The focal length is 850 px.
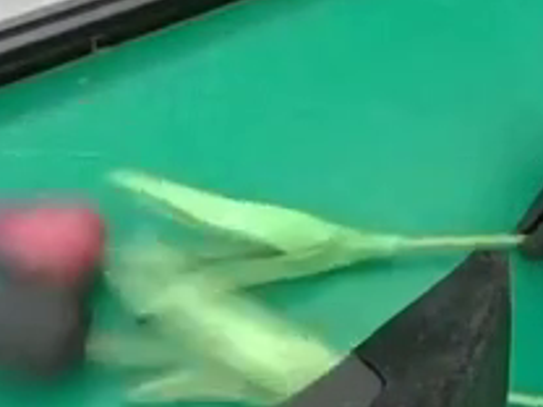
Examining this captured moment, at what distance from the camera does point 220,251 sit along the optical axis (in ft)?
1.194

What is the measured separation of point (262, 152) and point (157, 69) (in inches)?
2.78

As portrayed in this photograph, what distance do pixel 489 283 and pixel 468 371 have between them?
1.6 cm

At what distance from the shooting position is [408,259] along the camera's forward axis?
0.370m

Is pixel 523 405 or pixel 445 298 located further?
pixel 523 405

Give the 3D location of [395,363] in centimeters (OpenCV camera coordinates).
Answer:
(1.1, 1.4, 7.4)

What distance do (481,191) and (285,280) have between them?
0.344 feet

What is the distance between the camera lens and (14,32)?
0.423 metres

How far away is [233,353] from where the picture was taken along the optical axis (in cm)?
32.1

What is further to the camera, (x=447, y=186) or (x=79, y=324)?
(x=447, y=186)

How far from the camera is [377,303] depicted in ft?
1.166

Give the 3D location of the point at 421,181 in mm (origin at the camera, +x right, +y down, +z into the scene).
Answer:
(70, -10, 398)

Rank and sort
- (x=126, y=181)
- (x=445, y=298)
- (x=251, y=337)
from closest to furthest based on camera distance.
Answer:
(x=445, y=298) → (x=251, y=337) → (x=126, y=181)

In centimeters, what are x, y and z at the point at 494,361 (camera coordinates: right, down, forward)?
(2.4, 1.7, 9.0)

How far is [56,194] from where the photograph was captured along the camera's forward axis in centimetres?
38.5

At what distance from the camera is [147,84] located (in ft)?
1.401

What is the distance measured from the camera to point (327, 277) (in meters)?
0.363

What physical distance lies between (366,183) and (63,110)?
13.9cm

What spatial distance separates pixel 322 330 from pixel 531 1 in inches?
10.37

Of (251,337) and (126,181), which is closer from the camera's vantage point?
(251,337)

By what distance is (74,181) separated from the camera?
1.276ft

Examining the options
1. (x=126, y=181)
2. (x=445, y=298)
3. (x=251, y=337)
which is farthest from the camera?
(x=126, y=181)

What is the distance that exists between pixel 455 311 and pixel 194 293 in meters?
0.259
